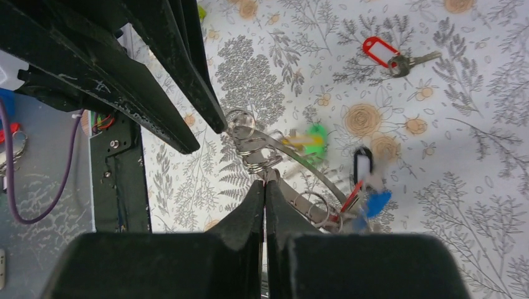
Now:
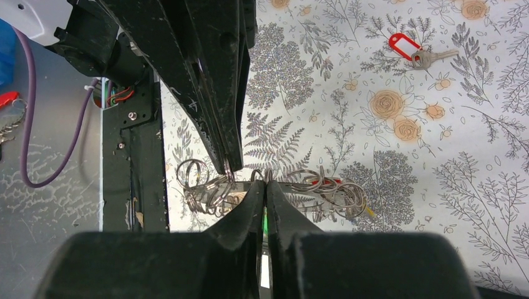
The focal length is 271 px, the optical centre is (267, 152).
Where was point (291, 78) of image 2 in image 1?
[261, 96]
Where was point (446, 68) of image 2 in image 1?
[428, 74]
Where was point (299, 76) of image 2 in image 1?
[269, 93]
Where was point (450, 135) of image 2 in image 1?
[434, 153]
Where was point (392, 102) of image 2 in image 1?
[368, 117]
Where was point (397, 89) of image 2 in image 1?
[373, 102]
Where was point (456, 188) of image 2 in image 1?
[441, 214]
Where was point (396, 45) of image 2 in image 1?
[370, 50]
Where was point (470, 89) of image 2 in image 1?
[455, 97]
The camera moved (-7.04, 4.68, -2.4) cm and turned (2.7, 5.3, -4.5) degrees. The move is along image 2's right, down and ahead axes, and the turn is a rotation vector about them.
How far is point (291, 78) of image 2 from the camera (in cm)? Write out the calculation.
In image 1: (261, 96)
Lens distortion: small
With the camera's turn undone = (261, 96) rotated by (-2.7, -5.3, 4.5) degrees = (240, 108)
Disparity in x = 240 - 291 = -51 px
Pixels from centre = 240 - 267 = -27 px
Depth = (focal length × move right - pixels from centre × move ahead) / disparity = (271 × (-7.04) - (-27) × (-2.4)) / (-51) = (-1907.84 - 64.8) / (-51) = -1972.64 / (-51) = 38.7 cm
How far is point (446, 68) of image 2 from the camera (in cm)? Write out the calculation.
In image 1: (428, 74)
Lens distortion: small
With the camera's turn undone = (428, 74) rotated by (-2.7, -5.3, 4.5) degrees = (399, 102)
Disparity in x = 399 - 446 = -47 px
Pixels from centre = 399 - 267 = 132 px
Depth = (focal length × move right - pixels from centre × move ahead) / disparity = (271 × (-7.04) - 132 × (-2.4)) / (-47) = (-1907.84 - (-316.8)) / (-47) = -1591.04 / (-47) = 33.9 cm
